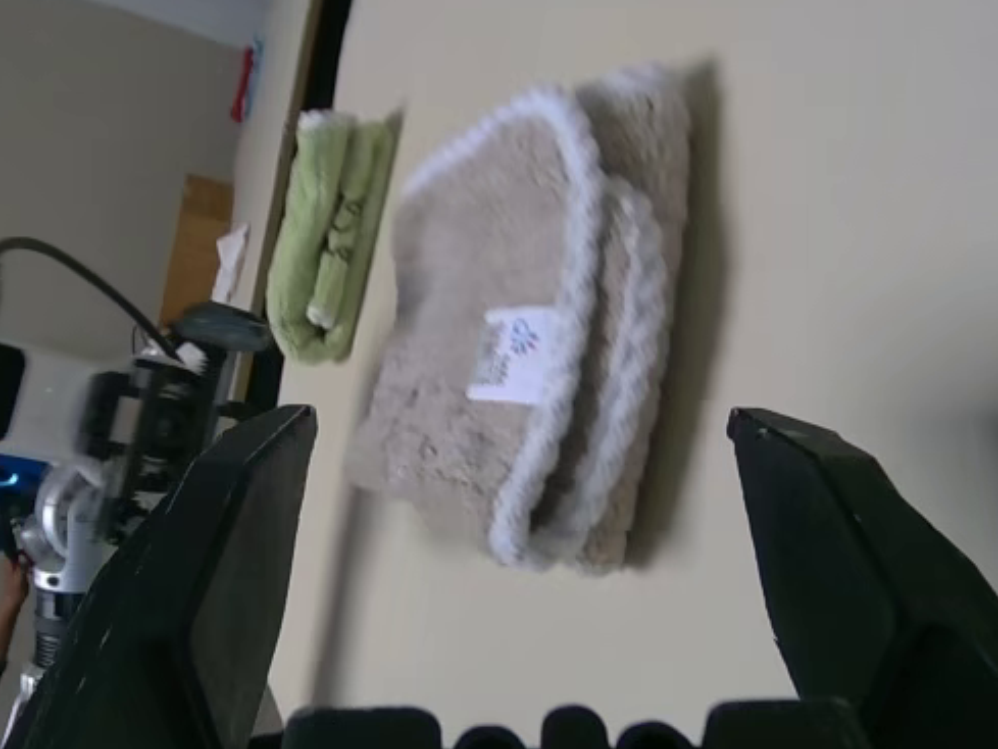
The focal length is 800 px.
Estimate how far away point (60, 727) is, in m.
0.065
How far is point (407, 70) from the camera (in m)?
0.591
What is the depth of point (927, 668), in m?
0.075
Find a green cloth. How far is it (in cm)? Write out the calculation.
Pixel: (343, 154)
Endpoints: (301, 359), (350, 119)
Span in pixels = sqrt((350 - 301)**2 + (359 - 119)**2) = 245 px
Actual span ~ 16.5 cm
Distance = focal length * actual span / span in pixels = 800 * 16.5 / 245 = 53.9 cm
